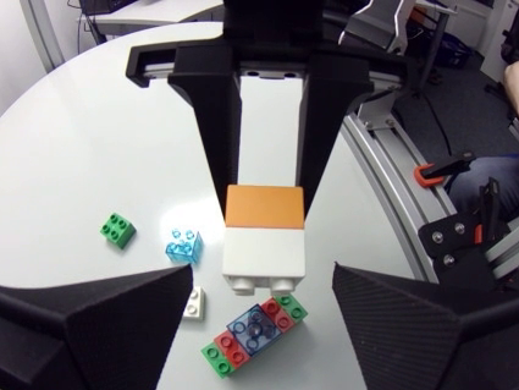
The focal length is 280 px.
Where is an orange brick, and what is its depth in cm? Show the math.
Pixel: (264, 207)
Endpoints: (226, 205), (303, 208)
Size in the image = √((303 − 226)² + (208 − 205)²) = 77 px
Physical size ≈ 3.1 cm
Depth = focal length × physical size ÷ size in the image = 280 × 3.1 ÷ 77 = 11.3 cm
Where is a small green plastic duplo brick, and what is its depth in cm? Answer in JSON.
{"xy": [117, 230], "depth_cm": 29.3}
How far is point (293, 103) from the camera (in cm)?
44.7
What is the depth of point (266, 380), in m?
0.224
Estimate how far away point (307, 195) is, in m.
0.129
